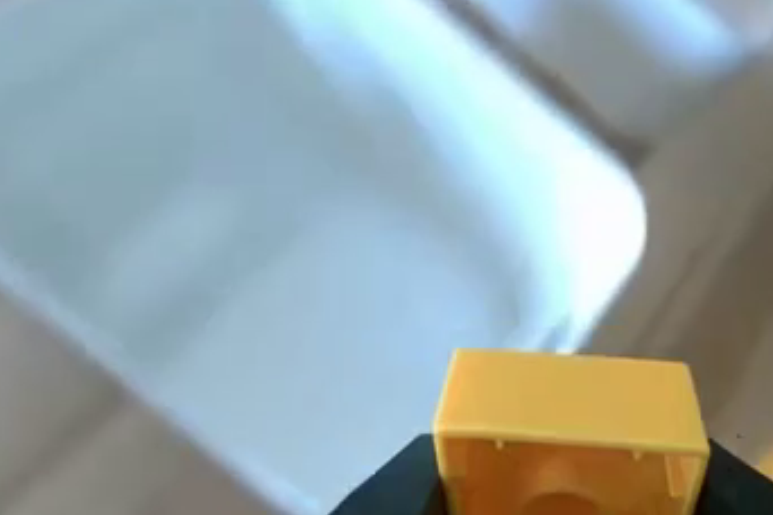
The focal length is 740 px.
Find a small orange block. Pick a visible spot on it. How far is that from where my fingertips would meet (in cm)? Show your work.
Where the fingertips would meet: pixel (556, 474), depth ≈ 11.0 cm
Small orange block: pixel (570, 443), depth ≈ 8.6 cm
Forward = object depth - fingertip depth = 8.6 - 11.0 = -2.4 cm
Right of the fingertips ≈ 0.0 cm
Down from the fingertips ≈ -0.8 cm
Total distance = √(forward² + right² + down²) = √((-2.4)² + 0.0² + (-0.8)²) = 2.5 cm
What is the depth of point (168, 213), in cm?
25.5
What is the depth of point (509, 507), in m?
0.091
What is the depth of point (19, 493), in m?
0.215
